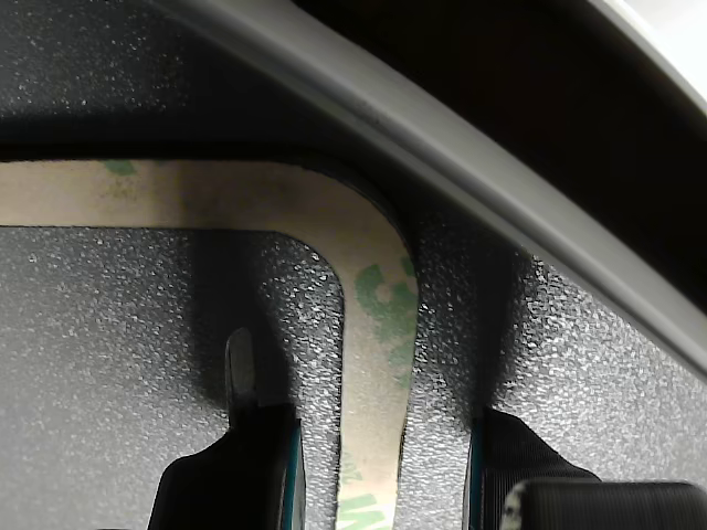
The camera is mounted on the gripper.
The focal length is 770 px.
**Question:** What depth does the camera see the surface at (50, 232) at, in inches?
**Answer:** Estimated at 4.2 in.

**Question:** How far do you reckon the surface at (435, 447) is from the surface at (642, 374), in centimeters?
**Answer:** Roughly 3.9 cm in a straight line.

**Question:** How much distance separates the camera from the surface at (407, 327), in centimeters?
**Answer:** Looks like 11.2 cm.

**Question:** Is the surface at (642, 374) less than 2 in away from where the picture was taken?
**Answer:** nope

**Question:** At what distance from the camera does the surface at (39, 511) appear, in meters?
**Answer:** Looks like 0.142 m.

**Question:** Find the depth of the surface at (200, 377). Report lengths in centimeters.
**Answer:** That's 12.1 cm.

